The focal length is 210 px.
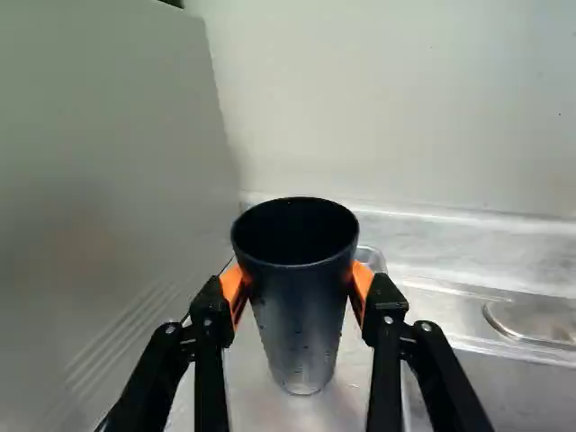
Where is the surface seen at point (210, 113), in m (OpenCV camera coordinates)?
(-0.103, -0.133, 0.257)

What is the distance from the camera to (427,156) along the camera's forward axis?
0.29 m

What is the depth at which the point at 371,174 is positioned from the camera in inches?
12.45

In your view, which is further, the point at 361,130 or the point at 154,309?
the point at 361,130

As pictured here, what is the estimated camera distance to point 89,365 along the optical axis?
0.16 metres

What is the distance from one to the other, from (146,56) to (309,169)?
0.22m

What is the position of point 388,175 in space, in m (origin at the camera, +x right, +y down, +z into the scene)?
(0.133, -0.071, 0.311)

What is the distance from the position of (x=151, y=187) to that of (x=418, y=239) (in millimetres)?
343

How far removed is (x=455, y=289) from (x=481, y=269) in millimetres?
51

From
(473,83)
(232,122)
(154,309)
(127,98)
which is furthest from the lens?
(232,122)

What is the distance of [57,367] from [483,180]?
18.17 inches

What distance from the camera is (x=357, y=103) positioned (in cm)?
27.7

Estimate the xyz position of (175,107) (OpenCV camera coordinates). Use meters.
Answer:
(-0.118, -0.115, 0.209)

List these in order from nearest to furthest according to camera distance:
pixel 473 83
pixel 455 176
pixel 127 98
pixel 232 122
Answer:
1. pixel 127 98
2. pixel 473 83
3. pixel 455 176
4. pixel 232 122

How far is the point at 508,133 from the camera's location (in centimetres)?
25.2

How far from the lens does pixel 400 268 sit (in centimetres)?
34.3

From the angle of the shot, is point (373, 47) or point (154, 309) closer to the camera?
point (154, 309)

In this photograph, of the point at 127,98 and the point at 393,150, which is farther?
the point at 393,150

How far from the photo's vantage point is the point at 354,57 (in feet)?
0.84

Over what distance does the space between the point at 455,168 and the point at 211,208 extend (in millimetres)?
327

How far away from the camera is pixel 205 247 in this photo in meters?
0.28

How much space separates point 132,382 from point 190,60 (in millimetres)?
273

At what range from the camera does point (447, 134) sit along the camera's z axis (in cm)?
26.9
